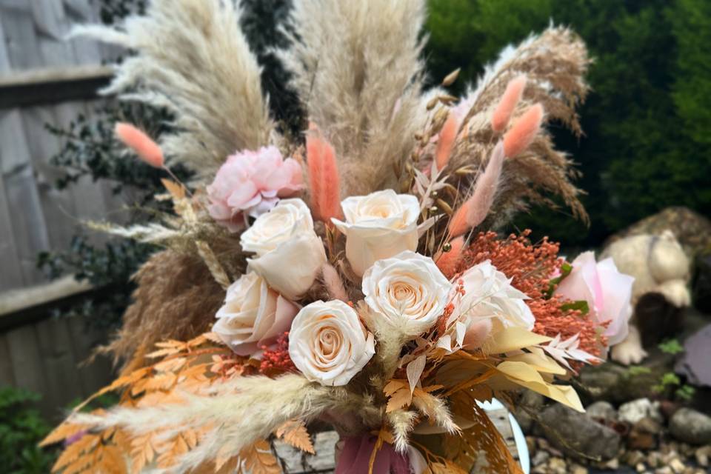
In this photo, does the fluffy pampas grass seen at (494, 119) lie less than 43 inches from the point the shot was taken from? Reply YES or NO.
Answer:
YES
At what distance from the camera does the rust colored foliage seen at (535, 283) appear, in inches? Digits only.
Answer:
26.0
What's the 3D distance the white rose bloom seen at (285, 248) to the fluffy pampas grass seen at (494, 119), in inches? Digits only.
Answer:
7.8
Depth reading at the white rose bloom seen at (285, 248), in inches? Digits only.
Answer:
25.2
what is distance between the spot at (362, 392) and the rust colored foliage seen at (535, 283)
(in inches) Digits only.
Answer:
6.2
